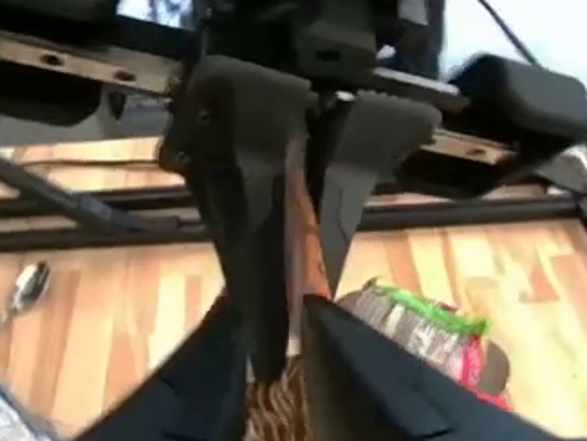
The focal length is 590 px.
Q: Which sits in front relative to the camera, the bag located at (437, 338) or the spot at pixel (11, 389)? Reply in plain English.
A: The nearer one is the bag located at (437, 338).
Q: What depth would a depth sensor at the camera report for the spot at pixel (127, 320)? Reply in plain English.
A: It's about 57.0 centimeters away.
Q: Check which of the spot at pixel (177, 409) and the spot at pixel (71, 414) is farther from the camera. Reply in plain English.
A: The spot at pixel (71, 414) is deeper.
